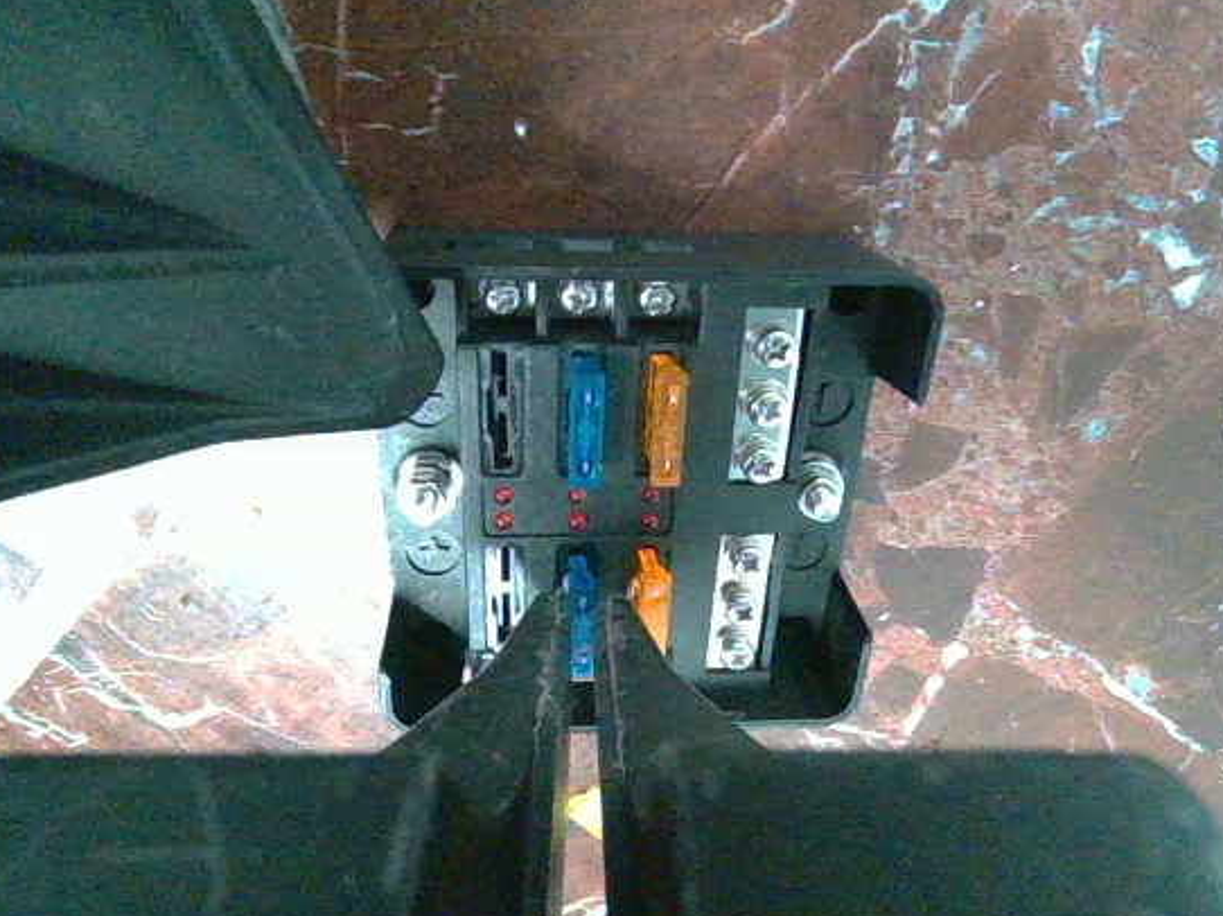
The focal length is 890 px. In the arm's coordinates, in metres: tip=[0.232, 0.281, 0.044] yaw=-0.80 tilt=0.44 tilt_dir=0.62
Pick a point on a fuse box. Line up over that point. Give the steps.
Fuse box: pixel (885, 341)
Going straight down, the gripper lands at: (557, 590)
Gap right in the image: about 0.053 m
Gap up in the image: about 0.042 m
Image right, in the arm's axes = (cos(yaw), sin(yaw)) = (cos(-0.80), sin(-0.80)) = (0.697, -0.717)
Image up, in the arm's axes = (-sin(yaw), cos(yaw)) = (0.717, 0.697)
Move = gap right * image right + gap up * image up = 0.053 * (0.697, -0.717) + 0.042 * (0.717, 0.697) = (0.067, -0.009) m
New position = tip + move = (0.232, 0.281) + (0.067, -0.009) = (0.299, 0.272) m
Length of the move = sqrt(0.067^2 + (-0.009)^2) = 0.068 m
Already lined up (within 0.02 m)? 0.068 >= 0.02, so no
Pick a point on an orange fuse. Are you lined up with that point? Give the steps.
Orange fuse: pixel (653, 589)
Going straight down, the gripper lands at: (557, 590)
Gap right in the image: about 0.016 m
Gap up in the image: about 0.002 m
Image right, in the arm's axes = (cos(yaw), sin(yaw)) = (cos(-0.80), sin(-0.80)) = (0.697, -0.717)
Image up, in the arm's axes = (-sin(yaw), cos(yaw)) = (0.717, 0.697)
Move = gap right * image right + gap up * image up = 0.016 * (0.697, -0.717) + 0.002 * (0.717, 0.697) = (0.013, -0.010) m
New position = tip + move = (0.232, 0.281) + (0.013, -0.010) = (0.245, 0.271) m
Length of the move = sqrt(0.013^2 + (-0.010)^2) = 0.016 m
Lined up (within 0.02 m)? 0.016 < 0.02, so yes
